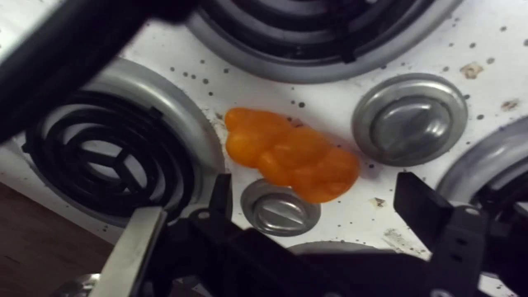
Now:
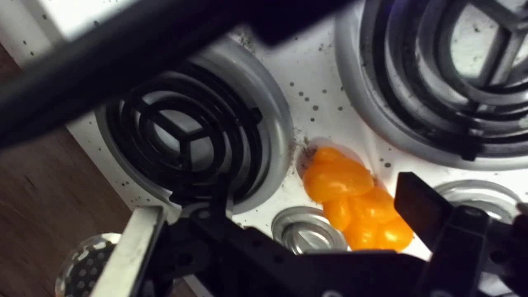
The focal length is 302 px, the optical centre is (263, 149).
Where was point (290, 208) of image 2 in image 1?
[247, 188]
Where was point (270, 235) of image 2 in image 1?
[248, 222]
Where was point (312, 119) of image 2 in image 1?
[210, 94]
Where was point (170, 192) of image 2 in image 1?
hidden
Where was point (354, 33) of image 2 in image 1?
out of view
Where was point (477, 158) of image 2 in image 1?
[362, 55]
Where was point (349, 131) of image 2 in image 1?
[248, 88]
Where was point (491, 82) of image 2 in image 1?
out of view
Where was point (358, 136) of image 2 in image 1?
[257, 89]
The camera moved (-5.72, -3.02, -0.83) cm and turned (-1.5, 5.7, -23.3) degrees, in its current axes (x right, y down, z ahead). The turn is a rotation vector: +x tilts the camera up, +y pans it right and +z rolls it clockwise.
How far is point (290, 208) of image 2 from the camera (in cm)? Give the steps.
Same point in image 1: (247, 188)
Lens distortion: small
Corrected for the turn = (247, 188) rotated by (1.5, -5.7, 23.3) degrees = (205, 165)
Disparity in x = 205 - 290 = -85 px
Pixels from centre = 205 - 263 = -58 px
Depth = (focal length * move right - pixels from centre * move ahead) / disparity = (302 * (-5.72) - (-58) * (-0.83)) / (-85) = (-1727.44 - 48.14) / (-85) = -1775.58 / (-85) = 20.9 cm
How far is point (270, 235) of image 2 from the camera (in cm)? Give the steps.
Same point in image 1: (248, 222)
Lens distortion: small
Corrected for the turn = (248, 222) rotated by (1.5, -5.7, 23.3) degrees = (192, 197)
Disparity in x = 192 - 270 = -78 px
Pixels from centre = 192 - 263 = -71 px
Depth = (focal length * move right - pixels from centre * move ahead) / disparity = (302 * (-5.72) - (-71) * (-0.83)) / (-78) = (-1727.44 - 58.93) / (-78) = -1786.37 / (-78) = 22.9 cm
